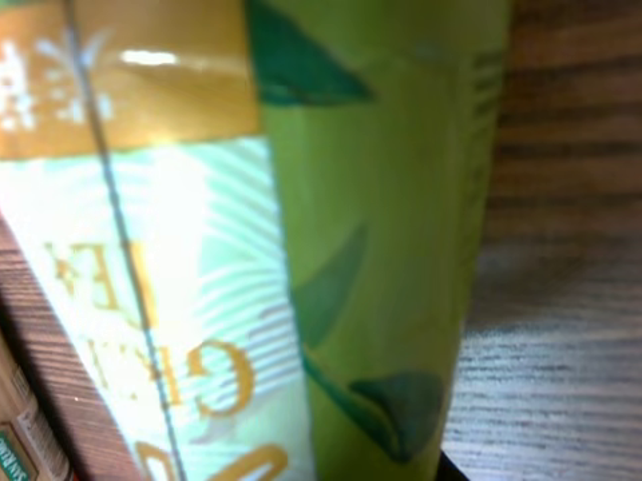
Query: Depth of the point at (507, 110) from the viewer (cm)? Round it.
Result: Relative to the camera, the point at (507, 110) sits at a depth of 7 cm.
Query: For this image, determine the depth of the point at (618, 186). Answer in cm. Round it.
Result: Seen from the camera, the point at (618, 186) lies at a depth of 7 cm.
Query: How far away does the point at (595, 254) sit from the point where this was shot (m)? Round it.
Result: The point at (595, 254) sits 0.08 m from the camera.
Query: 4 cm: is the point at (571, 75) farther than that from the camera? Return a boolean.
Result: true
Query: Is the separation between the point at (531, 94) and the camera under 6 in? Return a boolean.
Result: true
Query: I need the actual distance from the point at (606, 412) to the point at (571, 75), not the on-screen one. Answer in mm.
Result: The segment joining the point at (606, 412) and the point at (571, 75) has a length of 72 mm.
